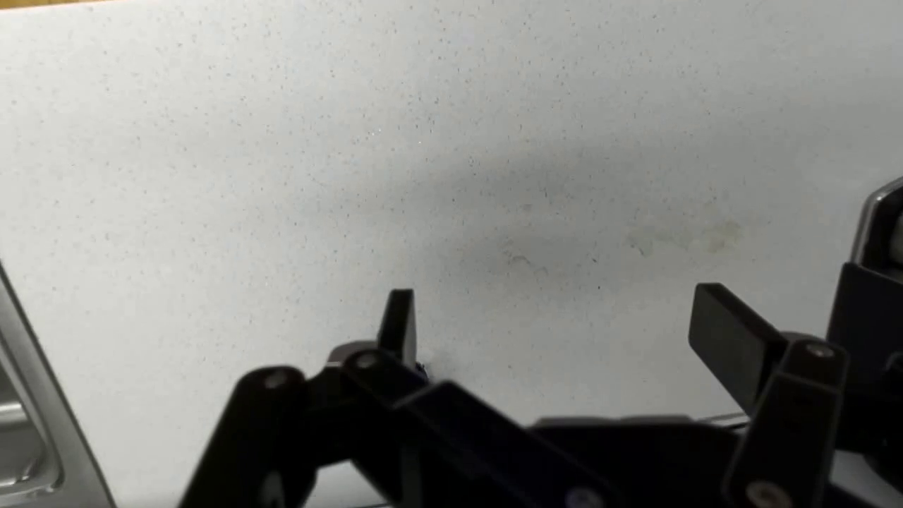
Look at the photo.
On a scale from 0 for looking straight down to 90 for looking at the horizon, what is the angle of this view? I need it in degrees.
24
